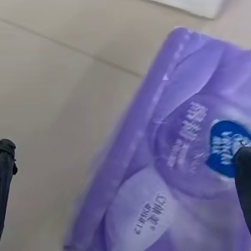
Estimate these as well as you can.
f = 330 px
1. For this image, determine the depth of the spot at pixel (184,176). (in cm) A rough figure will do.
Looks like 12 centimetres.
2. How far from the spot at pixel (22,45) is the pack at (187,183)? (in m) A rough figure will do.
It's about 0.19 metres.
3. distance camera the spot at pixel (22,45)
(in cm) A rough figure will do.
Somewhere near 25 centimetres.
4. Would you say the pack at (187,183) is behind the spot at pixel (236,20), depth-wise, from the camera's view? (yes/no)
No.
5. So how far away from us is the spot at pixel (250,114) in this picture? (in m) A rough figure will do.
0.13 metres, roughly.
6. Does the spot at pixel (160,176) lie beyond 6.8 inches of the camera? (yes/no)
No.
